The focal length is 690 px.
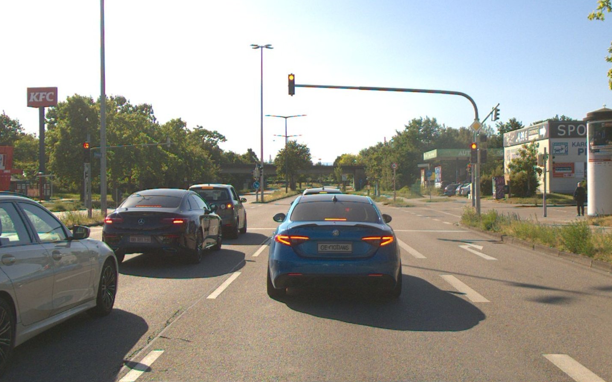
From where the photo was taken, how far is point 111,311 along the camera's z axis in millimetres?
8459

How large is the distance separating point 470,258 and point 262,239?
6.94 metres

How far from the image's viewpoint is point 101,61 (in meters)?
30.4

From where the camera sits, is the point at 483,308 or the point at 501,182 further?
the point at 501,182

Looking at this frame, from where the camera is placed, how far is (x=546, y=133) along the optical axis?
59.0 meters

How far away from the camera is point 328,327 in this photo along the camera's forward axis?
762 cm

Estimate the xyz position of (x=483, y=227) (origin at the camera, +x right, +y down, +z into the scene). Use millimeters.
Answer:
(6320, 1240, 24279)

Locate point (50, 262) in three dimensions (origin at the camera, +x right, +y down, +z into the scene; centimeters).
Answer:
(-239, 64, 661)

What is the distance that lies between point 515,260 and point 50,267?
36.0ft

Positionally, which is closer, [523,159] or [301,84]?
[301,84]

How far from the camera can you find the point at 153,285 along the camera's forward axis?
35.5ft

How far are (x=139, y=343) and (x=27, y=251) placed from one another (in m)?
1.40

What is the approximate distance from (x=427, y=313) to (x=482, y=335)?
138 cm

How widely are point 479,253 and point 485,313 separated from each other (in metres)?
8.31

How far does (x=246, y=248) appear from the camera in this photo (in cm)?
1735

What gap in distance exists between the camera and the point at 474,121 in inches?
1140

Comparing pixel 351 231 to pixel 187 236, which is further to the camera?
pixel 187 236

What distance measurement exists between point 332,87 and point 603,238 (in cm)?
1473

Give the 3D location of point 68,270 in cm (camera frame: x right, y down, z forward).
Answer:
(-235, 75, 696)

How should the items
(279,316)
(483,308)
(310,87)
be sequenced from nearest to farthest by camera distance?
(279,316) < (483,308) < (310,87)

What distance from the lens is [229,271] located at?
1264cm

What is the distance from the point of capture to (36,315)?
6.30 metres

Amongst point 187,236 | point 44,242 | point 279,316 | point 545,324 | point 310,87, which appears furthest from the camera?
point 310,87
